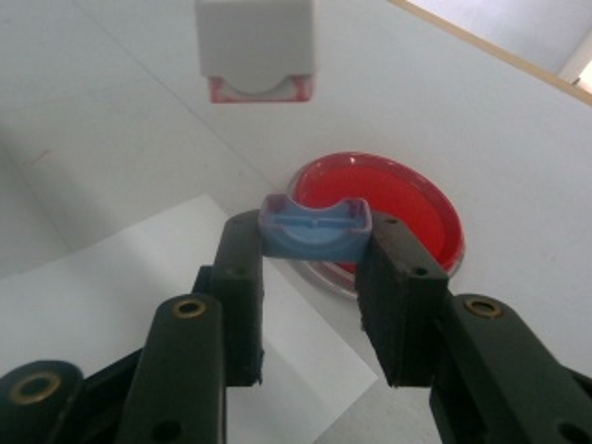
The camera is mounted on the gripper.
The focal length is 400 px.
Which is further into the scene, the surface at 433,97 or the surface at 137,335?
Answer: The surface at 433,97 is further.
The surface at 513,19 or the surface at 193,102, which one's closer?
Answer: The surface at 193,102 is nearer.
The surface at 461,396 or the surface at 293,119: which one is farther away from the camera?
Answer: the surface at 293,119
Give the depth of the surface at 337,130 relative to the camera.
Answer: The depth is 23.8 cm.
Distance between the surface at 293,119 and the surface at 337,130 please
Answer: I'd say 2.7 cm.
